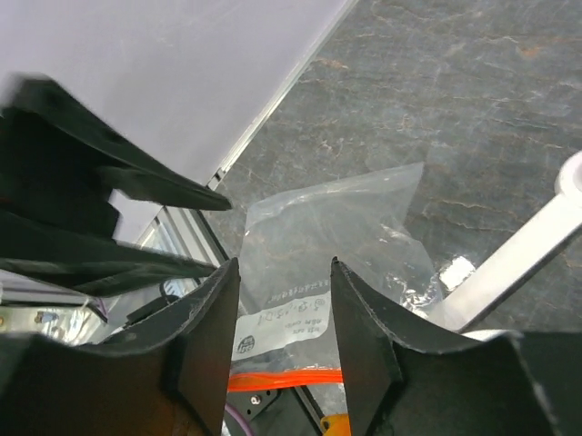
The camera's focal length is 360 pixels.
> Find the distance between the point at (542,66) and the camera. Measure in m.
around 0.358 metres
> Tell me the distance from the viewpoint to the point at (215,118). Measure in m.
around 0.620 metres
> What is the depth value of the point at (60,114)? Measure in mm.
around 174 millimetres
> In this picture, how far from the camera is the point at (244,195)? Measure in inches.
around 22.3 inches
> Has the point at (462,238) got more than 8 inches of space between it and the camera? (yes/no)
yes
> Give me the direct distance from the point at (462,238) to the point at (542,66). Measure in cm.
around 19.3 centimetres
